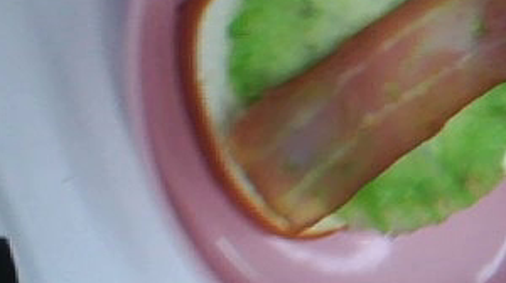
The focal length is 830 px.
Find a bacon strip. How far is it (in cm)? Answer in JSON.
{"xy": [321, 133], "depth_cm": 26.8}
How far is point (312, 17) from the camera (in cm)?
27.2
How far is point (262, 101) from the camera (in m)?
0.261
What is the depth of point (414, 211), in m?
0.288
